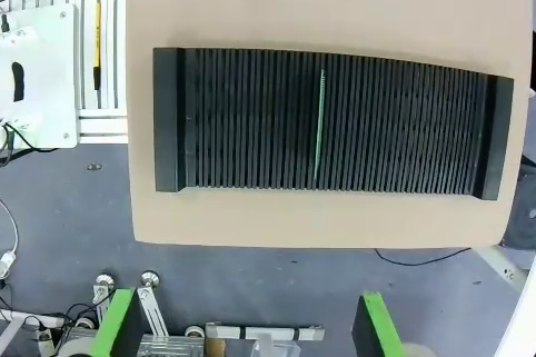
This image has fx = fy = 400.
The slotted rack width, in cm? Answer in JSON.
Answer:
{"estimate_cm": 17.9}
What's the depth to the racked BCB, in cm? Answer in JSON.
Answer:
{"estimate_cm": 49.7}
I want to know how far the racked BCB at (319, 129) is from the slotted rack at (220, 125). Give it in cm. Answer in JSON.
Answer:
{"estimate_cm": 12.6}
